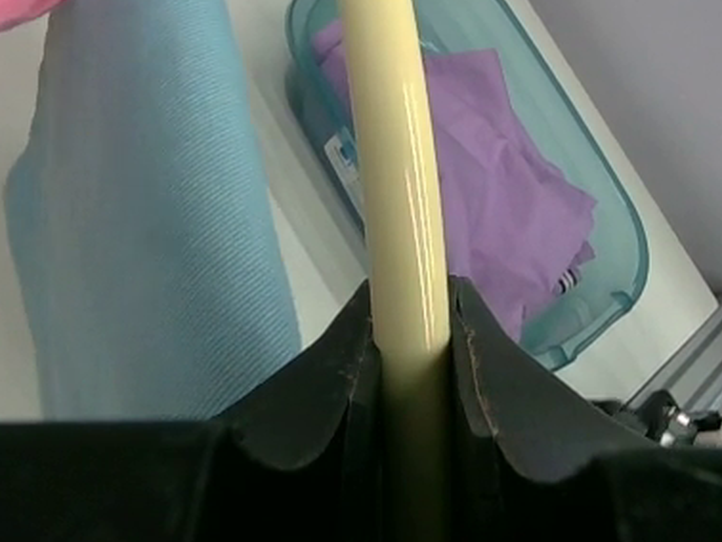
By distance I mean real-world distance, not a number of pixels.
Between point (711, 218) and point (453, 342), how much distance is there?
2.713 feet

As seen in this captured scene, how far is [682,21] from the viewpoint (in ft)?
2.495

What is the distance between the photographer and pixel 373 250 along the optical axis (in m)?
0.108

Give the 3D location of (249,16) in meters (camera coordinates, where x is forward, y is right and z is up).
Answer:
(0.638, -0.097, 0.222)

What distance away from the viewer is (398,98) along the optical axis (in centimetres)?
10.6

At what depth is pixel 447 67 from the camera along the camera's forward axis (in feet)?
2.149

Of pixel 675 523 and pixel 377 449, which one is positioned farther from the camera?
pixel 377 449

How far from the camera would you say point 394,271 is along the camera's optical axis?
0.348 ft

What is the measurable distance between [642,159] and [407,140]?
837mm

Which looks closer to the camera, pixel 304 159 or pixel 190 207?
pixel 190 207

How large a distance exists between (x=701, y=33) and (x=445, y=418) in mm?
784

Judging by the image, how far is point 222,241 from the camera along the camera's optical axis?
19.0cm

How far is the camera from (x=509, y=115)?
2.212 feet

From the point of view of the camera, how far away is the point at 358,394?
0.300 feet

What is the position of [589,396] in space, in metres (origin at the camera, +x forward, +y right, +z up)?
(0.693, 0.212, -0.116)

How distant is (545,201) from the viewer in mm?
648

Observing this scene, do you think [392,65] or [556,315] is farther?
[556,315]

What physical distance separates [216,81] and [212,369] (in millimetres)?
82

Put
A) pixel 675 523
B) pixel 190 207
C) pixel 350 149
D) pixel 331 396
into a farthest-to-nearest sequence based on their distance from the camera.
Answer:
1. pixel 350 149
2. pixel 190 207
3. pixel 331 396
4. pixel 675 523

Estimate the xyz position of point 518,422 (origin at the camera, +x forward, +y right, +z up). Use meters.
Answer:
(0.080, 0.017, -0.016)

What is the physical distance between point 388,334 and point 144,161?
122 millimetres

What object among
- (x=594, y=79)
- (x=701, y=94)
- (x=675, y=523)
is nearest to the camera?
(x=675, y=523)

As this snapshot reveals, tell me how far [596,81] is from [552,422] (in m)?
0.862
